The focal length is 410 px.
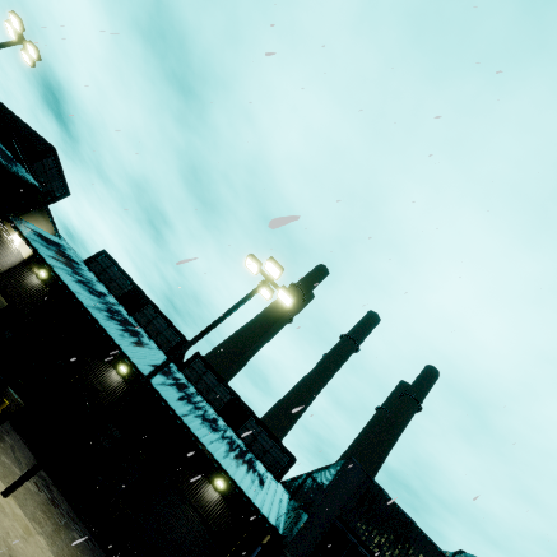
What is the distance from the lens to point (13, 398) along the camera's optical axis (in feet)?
52.4

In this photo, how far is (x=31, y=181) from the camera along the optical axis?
25.3 meters

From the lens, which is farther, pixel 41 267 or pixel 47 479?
pixel 41 267

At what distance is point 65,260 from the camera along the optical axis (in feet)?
90.1

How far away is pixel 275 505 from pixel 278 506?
0.28 m

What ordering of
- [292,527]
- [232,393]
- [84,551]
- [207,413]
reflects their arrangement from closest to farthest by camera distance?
[84,551] → [292,527] → [207,413] → [232,393]

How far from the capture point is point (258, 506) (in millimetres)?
20398

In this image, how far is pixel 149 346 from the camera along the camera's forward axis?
2767 centimetres

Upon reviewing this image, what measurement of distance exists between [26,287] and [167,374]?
12346mm

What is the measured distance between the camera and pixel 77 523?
58.0 feet

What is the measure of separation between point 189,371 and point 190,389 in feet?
14.9

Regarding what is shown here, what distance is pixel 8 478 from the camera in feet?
43.6

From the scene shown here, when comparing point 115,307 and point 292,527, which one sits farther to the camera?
point 115,307

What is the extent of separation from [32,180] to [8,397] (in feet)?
50.9

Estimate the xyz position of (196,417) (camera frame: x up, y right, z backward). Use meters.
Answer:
(-7.74, -4.53, -23.71)

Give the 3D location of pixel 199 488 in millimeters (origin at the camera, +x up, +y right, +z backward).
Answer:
(-12500, -4669, -25517)

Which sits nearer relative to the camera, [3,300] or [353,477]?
[353,477]

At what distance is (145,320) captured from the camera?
108 ft

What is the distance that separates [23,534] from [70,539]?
5355 mm

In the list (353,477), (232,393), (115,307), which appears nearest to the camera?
(353,477)

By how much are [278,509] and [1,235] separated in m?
23.7

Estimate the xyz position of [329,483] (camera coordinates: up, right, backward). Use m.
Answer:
(-10.00, 2.55, -20.62)

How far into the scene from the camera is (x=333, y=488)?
19.9m
